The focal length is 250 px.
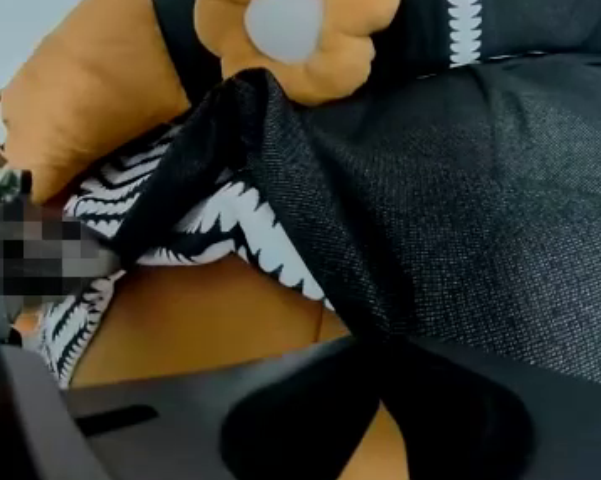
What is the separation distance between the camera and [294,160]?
147mm

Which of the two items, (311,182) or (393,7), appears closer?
(311,182)

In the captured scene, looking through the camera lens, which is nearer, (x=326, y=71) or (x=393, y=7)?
(x=393, y=7)

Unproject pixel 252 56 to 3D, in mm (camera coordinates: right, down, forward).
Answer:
(-86, -260, 327)

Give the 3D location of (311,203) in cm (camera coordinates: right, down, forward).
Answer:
(0.5, -1.9, 13.8)

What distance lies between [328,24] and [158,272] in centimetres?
34.5

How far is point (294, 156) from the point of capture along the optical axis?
0.485 feet

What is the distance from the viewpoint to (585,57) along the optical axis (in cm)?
14.3

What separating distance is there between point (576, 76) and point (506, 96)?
0.392 ft

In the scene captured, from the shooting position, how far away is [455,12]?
210 millimetres

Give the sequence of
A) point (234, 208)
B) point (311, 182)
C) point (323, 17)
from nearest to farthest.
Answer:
point (311, 182) < point (234, 208) < point (323, 17)

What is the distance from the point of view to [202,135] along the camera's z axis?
0.196 metres

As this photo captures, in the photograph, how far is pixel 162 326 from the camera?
0.761 ft

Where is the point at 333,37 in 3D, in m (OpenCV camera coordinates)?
(0.025, -0.253, 0.264)

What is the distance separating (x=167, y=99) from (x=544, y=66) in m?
0.580

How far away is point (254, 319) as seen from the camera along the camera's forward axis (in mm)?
190

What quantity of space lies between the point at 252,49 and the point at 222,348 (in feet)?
1.218

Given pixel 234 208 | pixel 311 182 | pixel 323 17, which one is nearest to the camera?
pixel 311 182

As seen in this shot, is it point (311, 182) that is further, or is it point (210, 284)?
point (210, 284)

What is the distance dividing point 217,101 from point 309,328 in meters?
0.178

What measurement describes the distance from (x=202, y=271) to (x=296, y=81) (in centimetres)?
27.4

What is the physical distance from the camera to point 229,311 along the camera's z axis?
204 millimetres

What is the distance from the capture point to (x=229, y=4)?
0.906 feet
